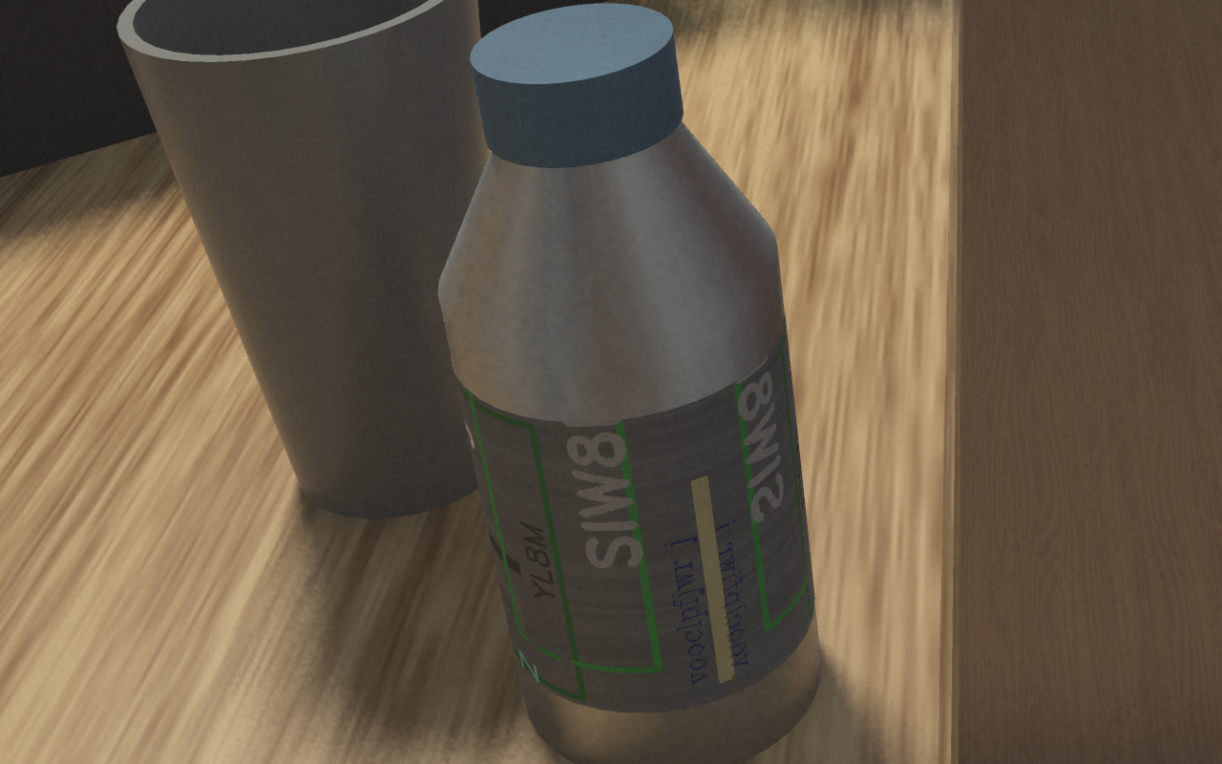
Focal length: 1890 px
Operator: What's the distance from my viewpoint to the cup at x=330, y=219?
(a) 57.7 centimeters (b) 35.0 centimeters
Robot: (b)
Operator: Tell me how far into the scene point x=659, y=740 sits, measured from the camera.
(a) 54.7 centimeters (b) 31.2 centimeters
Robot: (b)
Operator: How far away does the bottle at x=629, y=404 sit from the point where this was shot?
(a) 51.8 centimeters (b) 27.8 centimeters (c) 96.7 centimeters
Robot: (b)
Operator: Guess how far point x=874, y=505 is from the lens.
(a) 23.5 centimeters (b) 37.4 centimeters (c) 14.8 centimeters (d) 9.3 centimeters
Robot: (b)
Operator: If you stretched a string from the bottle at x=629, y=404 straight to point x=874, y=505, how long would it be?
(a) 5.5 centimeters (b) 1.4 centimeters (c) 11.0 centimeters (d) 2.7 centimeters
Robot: (c)
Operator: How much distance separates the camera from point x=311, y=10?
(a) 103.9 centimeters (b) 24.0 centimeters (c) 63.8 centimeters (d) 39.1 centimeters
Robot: (d)
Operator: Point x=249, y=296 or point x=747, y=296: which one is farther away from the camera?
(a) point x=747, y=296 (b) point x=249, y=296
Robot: (b)
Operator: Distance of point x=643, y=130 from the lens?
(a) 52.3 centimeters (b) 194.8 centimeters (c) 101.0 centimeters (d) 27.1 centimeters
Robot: (d)
